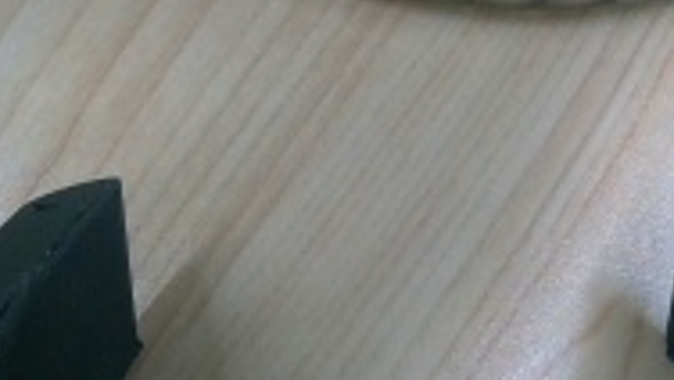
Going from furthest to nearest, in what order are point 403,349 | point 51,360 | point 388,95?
point 388,95 > point 403,349 > point 51,360

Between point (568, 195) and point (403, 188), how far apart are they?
0.079ft

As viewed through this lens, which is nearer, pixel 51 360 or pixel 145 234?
pixel 51 360

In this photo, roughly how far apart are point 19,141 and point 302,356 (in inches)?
2.17

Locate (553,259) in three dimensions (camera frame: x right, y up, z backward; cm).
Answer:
(3.0, -1.0, -10.8)

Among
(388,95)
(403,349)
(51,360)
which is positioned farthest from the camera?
(388,95)

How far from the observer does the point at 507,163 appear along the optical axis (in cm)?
11.6

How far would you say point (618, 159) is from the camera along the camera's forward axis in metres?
0.116

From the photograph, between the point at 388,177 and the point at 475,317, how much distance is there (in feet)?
0.080

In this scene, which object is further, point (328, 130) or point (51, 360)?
point (328, 130)

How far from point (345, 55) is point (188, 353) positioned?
5.4cm

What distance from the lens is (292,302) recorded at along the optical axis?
0.106 meters

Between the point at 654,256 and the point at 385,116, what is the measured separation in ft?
0.144

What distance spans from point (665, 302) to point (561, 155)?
0.026 metres

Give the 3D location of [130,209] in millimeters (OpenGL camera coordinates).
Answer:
(-30, -3, -113)

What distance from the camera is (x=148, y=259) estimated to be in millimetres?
109

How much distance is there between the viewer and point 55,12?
131mm

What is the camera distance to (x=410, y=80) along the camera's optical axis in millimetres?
124

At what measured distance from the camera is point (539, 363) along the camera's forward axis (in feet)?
0.332

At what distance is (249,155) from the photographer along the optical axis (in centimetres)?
11.7

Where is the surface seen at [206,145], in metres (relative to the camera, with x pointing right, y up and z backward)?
(-0.020, 0.007, -0.118)

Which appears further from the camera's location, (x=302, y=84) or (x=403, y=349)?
(x=302, y=84)

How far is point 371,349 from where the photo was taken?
0.102 metres
